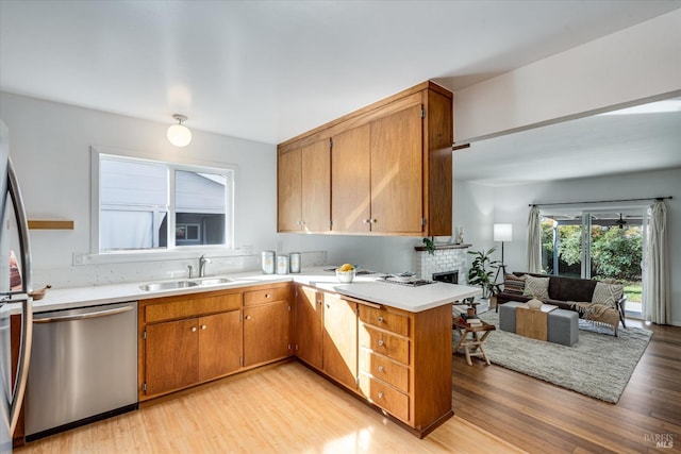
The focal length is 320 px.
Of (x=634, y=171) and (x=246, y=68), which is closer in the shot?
(x=246, y=68)

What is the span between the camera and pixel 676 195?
200 inches

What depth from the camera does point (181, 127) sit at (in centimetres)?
286

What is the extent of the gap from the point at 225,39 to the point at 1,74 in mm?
1704

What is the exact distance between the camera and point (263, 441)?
211 centimetres

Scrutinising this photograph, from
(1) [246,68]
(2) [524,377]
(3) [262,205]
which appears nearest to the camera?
(1) [246,68]

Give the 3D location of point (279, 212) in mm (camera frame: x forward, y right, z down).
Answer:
(3885, -749, -182)

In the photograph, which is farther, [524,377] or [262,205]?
[262,205]

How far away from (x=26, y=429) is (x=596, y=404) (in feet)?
13.7

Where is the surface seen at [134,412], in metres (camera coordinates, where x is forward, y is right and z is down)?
(2.43, -1.57, 1.42)

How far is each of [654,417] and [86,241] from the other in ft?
15.8

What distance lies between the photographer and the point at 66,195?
2658 millimetres

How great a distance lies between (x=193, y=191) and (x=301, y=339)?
195 centimetres

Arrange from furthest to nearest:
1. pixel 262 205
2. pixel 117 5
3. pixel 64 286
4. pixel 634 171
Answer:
pixel 634 171
pixel 262 205
pixel 64 286
pixel 117 5

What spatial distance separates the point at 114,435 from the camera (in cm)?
215

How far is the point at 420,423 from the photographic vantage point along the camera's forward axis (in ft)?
7.02

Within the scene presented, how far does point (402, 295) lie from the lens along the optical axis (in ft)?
7.80

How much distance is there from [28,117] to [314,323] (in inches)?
114

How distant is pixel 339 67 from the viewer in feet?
6.64

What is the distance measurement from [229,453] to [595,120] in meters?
3.98

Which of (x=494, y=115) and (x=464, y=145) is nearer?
(x=494, y=115)

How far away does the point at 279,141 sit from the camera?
378cm

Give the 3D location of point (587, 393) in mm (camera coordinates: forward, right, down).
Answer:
(2766, 2156, 1456)
